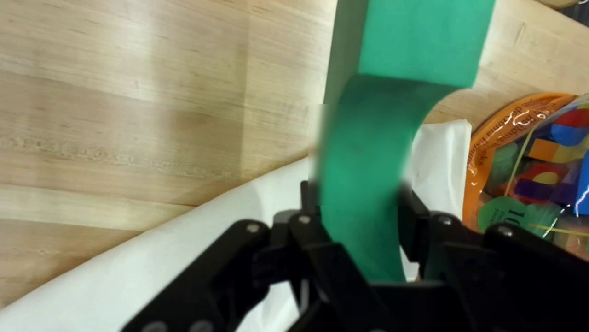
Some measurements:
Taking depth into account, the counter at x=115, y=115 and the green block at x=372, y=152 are 19.8cm apart.
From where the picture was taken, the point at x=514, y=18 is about 33.5cm away.
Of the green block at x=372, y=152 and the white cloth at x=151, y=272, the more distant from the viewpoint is the white cloth.
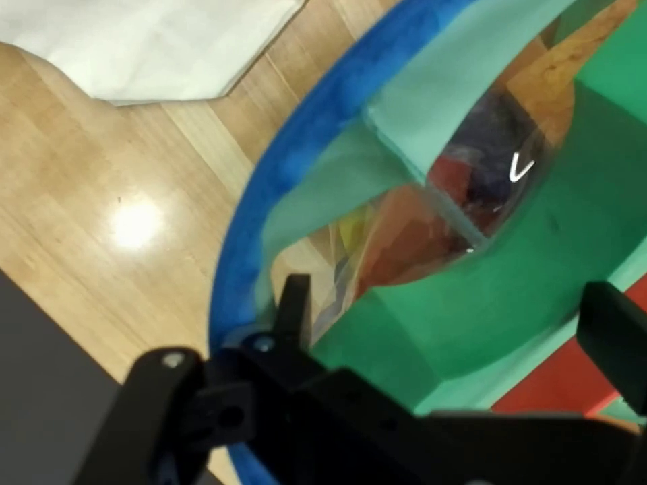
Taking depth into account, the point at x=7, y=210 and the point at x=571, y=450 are 39.8cm apart.
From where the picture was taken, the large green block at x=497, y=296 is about 16.2cm away.
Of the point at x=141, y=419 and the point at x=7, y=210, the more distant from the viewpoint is the point at x=7, y=210.
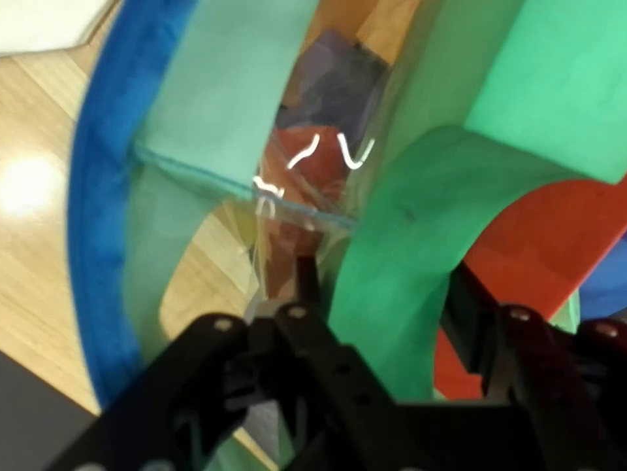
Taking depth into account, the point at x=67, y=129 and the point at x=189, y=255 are 12.2cm apart.
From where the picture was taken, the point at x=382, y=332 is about 15.3cm away.
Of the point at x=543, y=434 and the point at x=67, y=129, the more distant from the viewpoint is the point at x=67, y=129.
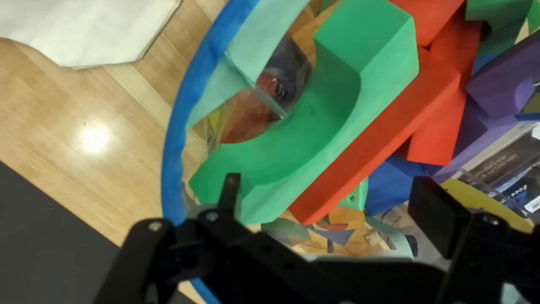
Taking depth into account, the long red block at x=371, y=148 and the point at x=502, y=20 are 11.7cm apart.
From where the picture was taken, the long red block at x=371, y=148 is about 21.4cm away.
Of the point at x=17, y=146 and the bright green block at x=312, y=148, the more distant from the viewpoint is the point at x=17, y=146.
